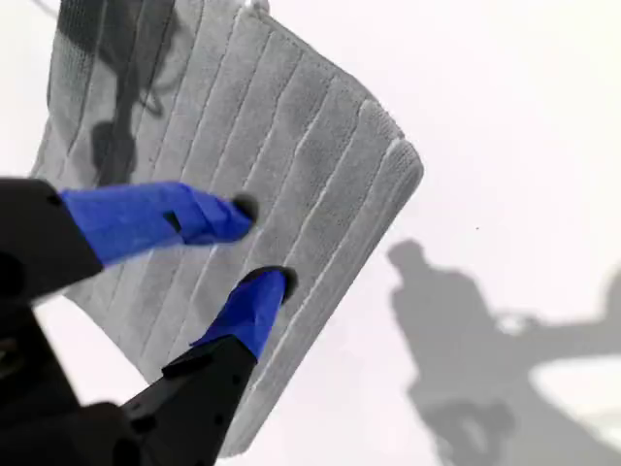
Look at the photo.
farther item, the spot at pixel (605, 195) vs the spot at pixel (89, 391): spot at pixel (89, 391)
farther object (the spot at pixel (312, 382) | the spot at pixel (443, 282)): spot at pixel (312, 382)
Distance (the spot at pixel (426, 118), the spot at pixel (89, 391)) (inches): 16
